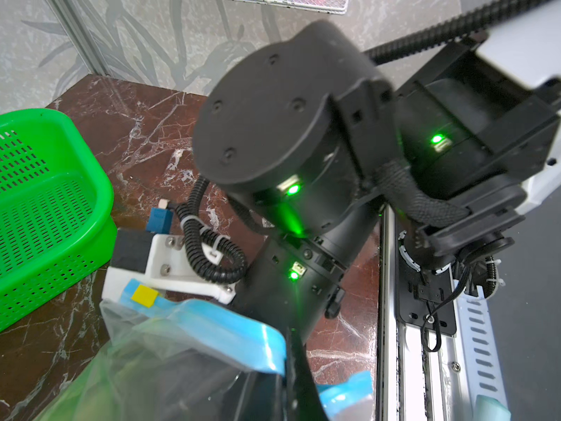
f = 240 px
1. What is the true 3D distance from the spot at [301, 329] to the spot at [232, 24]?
54.7 centimeters.
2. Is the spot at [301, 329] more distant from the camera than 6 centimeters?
Yes.
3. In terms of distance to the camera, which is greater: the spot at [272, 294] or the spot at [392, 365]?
The spot at [392, 365].
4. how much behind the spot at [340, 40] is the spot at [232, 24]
39.5 centimeters.
